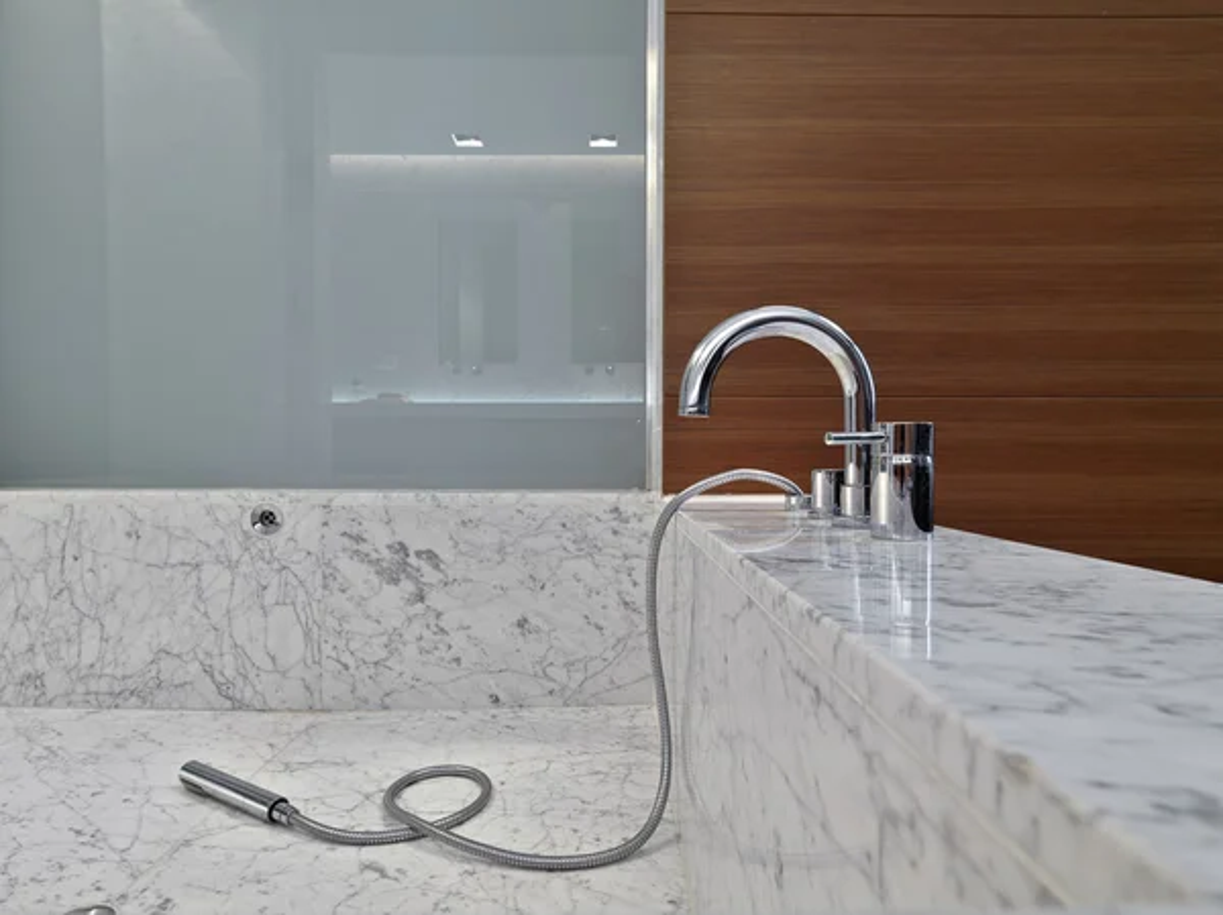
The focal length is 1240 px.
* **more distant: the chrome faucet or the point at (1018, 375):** the point at (1018, 375)
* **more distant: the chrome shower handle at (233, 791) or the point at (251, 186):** the point at (251, 186)
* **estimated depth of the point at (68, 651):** 1.70 metres
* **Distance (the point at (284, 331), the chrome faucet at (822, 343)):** 0.85 metres
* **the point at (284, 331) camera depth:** 1.76 metres
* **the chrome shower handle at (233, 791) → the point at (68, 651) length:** 0.47 metres
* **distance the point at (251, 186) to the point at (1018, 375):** 1.10 metres
